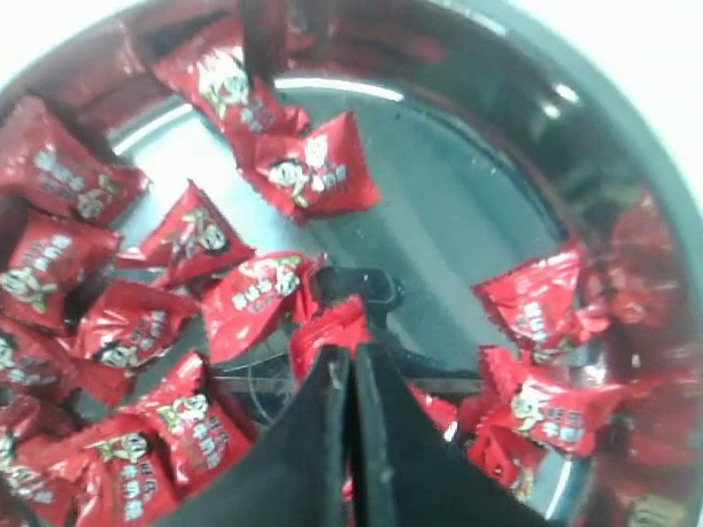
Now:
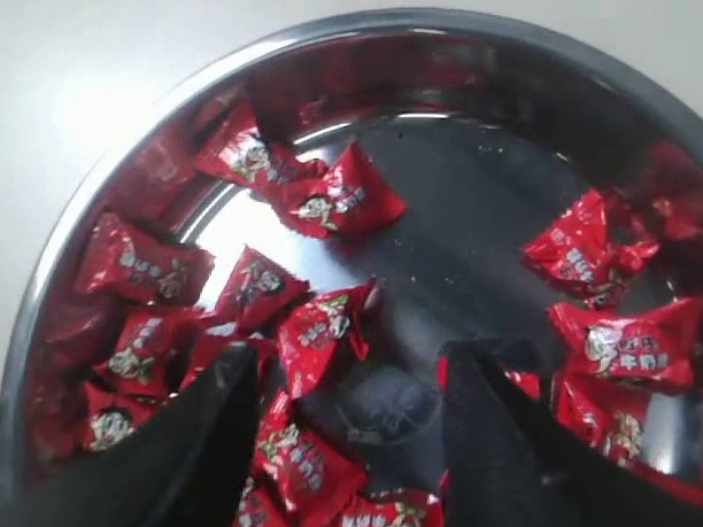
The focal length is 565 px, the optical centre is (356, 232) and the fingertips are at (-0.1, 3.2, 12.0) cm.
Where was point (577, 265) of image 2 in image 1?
[533, 321]
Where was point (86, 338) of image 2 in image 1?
out of view
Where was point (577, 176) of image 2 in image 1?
[555, 225]
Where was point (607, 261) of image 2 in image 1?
[564, 330]
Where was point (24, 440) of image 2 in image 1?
out of view
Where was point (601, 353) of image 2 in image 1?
[528, 413]
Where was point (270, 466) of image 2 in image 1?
[169, 436]
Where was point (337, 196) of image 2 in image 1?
[316, 170]
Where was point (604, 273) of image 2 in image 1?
[557, 340]
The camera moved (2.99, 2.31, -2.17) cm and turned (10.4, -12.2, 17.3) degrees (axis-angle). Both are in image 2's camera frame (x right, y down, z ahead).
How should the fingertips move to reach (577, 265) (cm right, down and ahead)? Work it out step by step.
Same point in image 1: (533, 321)
Lens distortion: small
Corrected for the turn = (533, 321) rotated by (-10.4, 12.2, -17.3) degrees = (725, 358)
Disparity in x = 725 - 577 = 148 px
Pixels from centre = 725 - 356 = 369 px
Depth = (focal length * move right - pixels from centre * move ahead) / disparity = (565 * 2.99 - 369 * (-2.17)) / 148 = (1689.35 - (-800.73)) / 148 = 2490.08 / 148 = 16.8 cm
Right of the camera = (x - centre x) * depth / focal length = (577 - 356) * 16.8 / 565 = 6.6 cm
Down from the camera = (y - centre y) * depth / focal length = (265 - 232) * 16.8 / 565 = 1.0 cm
Offset = (right, down, depth) - fingertips = (6.6, 1.0, 16.8) - (-0.1, 3.2, 12.0) = (6.7, -2.2, 4.8) cm
Would closing now pinch that exact spot? no
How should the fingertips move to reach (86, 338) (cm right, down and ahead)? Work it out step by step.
Same point in image 1: out of view, so can't triangulate
Estimated depth: about 20.1 cm
Right of the camera = (x - centre x) * depth / focal length = (86 - 356) * 20.1 / 565 = -9.6 cm
Down from the camera = (y - centre y) * depth / focal length = (338 - 232) * 20.1 / 565 = 3.8 cm
Offset = (right, down, depth) - fingertips = (-9.6, 3.8, 20.1) - (-0.1, 3.2, 12.0) = (-9.5, 0.6, 8.1) cm
Would closing now pinch that exact spot? no
